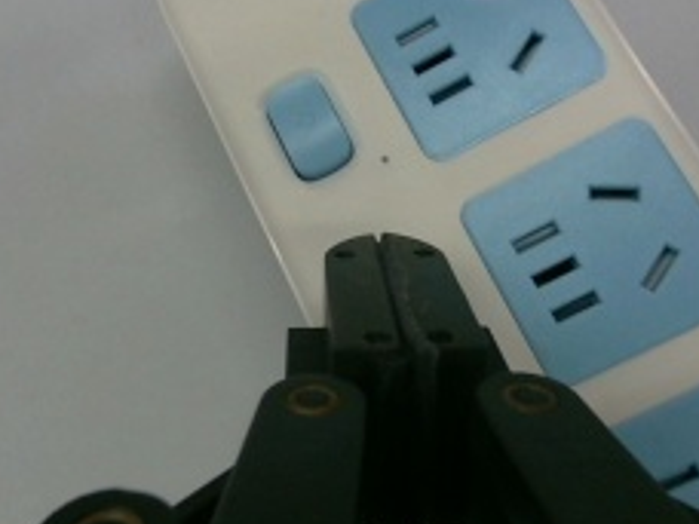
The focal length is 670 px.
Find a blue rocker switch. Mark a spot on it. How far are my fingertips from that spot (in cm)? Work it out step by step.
Where the fingertips would meet: at (381, 289), depth: about 11.4 cm
Blue rocker switch: at (311, 124), depth: about 11.8 cm
Ahead = object depth - fingertip depth = 11.8 - 11.4 = 0.4 cm
Right of the fingertips: about -1.2 cm
Down from the fingertips: about -2.9 cm
Total distance = sqrt(ahead^2 + right^2 + down^2) = sqrt(0.4^2 + (-1.2)^2 + (-2.9)^2) = 3.2 cm
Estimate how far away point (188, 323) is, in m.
0.149
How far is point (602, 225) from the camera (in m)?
0.107
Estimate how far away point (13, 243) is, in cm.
16.0
